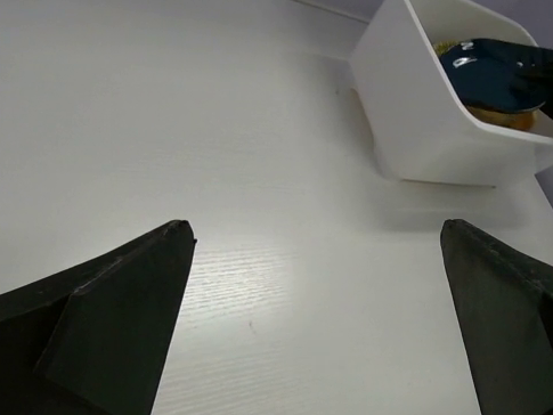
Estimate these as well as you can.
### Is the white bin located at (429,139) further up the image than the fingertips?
Yes.

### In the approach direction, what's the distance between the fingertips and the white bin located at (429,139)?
In the pointing direction, the distance still to close between the jaws and the white bin located at (429,139) is 299 millimetres.

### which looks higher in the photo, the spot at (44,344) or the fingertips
The fingertips are higher in the photo.

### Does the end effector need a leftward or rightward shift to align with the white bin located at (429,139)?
To line up with the white bin located at (429,139), the gripper must shift right.

